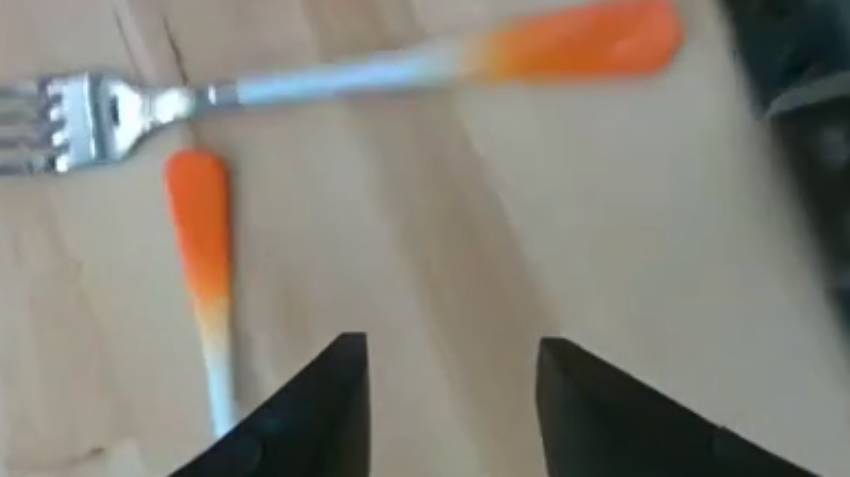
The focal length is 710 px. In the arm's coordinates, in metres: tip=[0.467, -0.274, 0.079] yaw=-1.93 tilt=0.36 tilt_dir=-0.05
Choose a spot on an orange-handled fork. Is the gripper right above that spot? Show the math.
Orange-handled fork: pixel (60, 124)
Where the gripper would land: (464, 311)
Error right in the picture: about -0.112 m
Error up in the picture: about 0.051 m
Picture right, in the arm's axes = (cos(yaw), sin(yaw)) = (cos(-1.93), sin(-1.93)) = (-0.352, -0.936)
Picture up, in the arm's axes = (-sin(yaw), cos(yaw)) = (0.936, -0.352)
Move = error right * picture right + error up * picture up = -0.112 * (-0.352, -0.936) + 0.051 * (0.936, -0.352) = (0.087, 0.087) m
New position = tip + move = (0.467, -0.274) + (0.087, 0.087) = (0.554, -0.187) m
Length of the move = sqrt(0.087^2 + 0.087^2) = 0.123 m
Lined up (within 0.02 m)? 0.123 >= 0.02, so no
